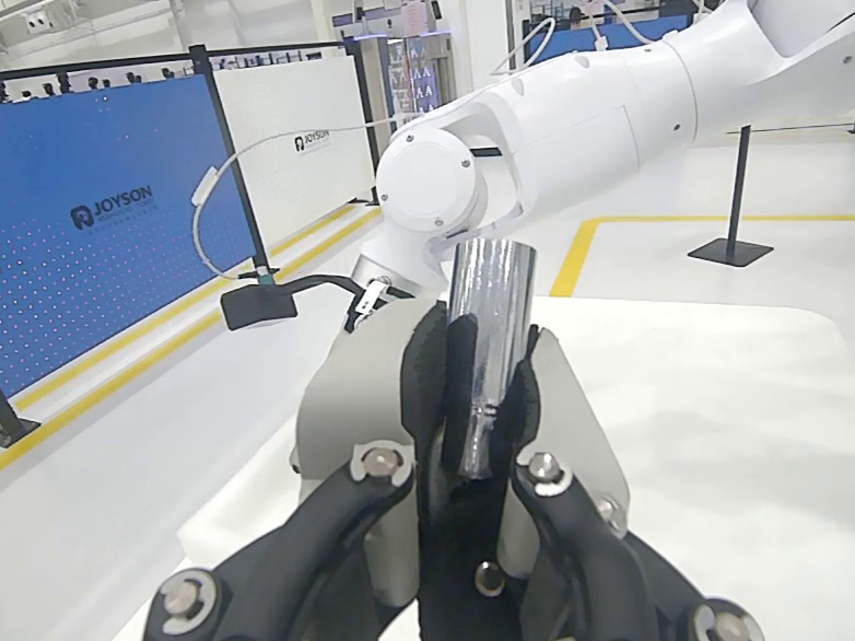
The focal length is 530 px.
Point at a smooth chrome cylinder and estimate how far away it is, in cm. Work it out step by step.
Pixel: (491, 283)
Edges: (474, 478), (496, 238)
Apparent size = sqrt((496 - 474)^2 + (478 - 238)^2) = 241 px
True size: about 5.5 cm
Depth = focal length * true size / apparent size = 530 * 5.5 / 241 = 12.1 cm
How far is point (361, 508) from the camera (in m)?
0.086
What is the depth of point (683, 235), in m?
2.715
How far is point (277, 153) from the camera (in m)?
3.053
